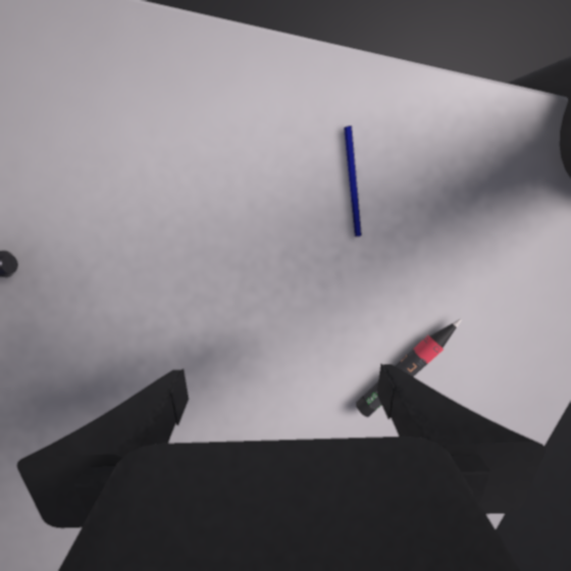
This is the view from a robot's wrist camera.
Along the viewing direction, how far away is the marker at (410, 364)?
[A] 11.0 cm [B] 20.9 cm

B

Along the viewing direction, how far away is pixel (62, 83)?
[A] 15.3 cm [B] 8.0 cm

A

Along the viewing direction, how far away is pixel (234, 197)?
[A] 6.8 cm [B] 17.6 cm [C] 10.9 cm [D] 28.5 cm

B

Along the viewing direction, how far away is pixel (121, 98)?
[A] 15.7 cm [B] 7.4 cm [C] 10.8 cm

A

Along the viewing direction, how far away is pixel (24, 435)?
[A] 22.6 cm [B] 7.5 cm [C] 13.0 cm

A

Along the viewing direction, how far away is pixel (189, 315)?
[A] 35.2 cm [B] 20.0 cm

B

What distance separates pixel (85, 79) from the camera?
[A] 59.1 cm [B] 30.1 cm [C] 15.3 cm [D] 7.8 cm

C

